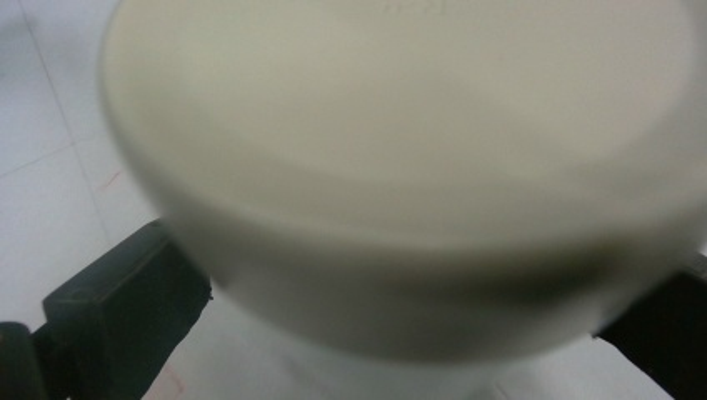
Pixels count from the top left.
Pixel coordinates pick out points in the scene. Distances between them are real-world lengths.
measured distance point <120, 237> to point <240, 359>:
0.080 m
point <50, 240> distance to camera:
0.158 m
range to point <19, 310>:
0.140 m
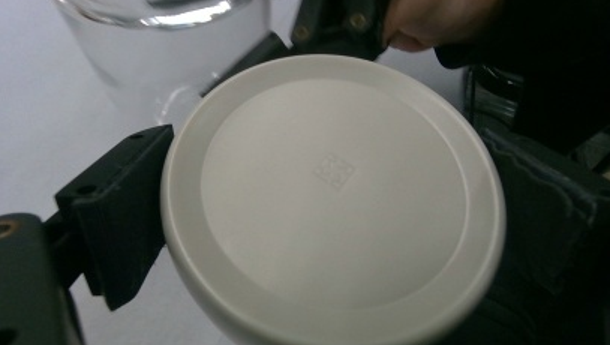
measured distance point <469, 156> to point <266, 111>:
0.054 m
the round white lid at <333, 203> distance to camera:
0.076 m
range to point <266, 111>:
0.087 m
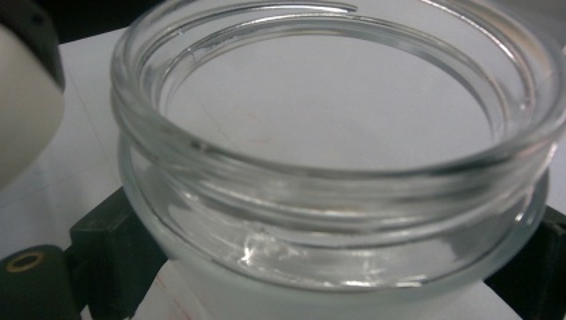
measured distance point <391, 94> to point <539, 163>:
0.127 m
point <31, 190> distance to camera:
0.219 m
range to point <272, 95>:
0.255 m
